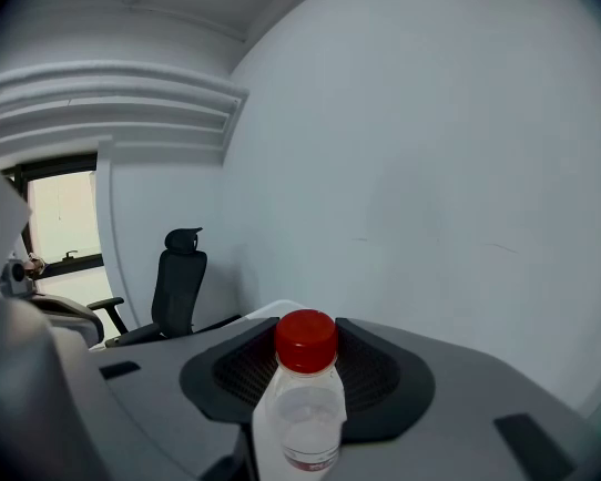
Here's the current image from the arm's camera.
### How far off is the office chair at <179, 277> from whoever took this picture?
about 925 mm

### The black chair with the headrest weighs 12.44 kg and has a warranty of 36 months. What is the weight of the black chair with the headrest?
12.44 kg

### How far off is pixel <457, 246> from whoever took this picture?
about 371 mm

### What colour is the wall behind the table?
The wall is white.

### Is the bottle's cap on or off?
The cap is on the bottle.

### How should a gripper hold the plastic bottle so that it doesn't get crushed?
Grip it gently around its sides

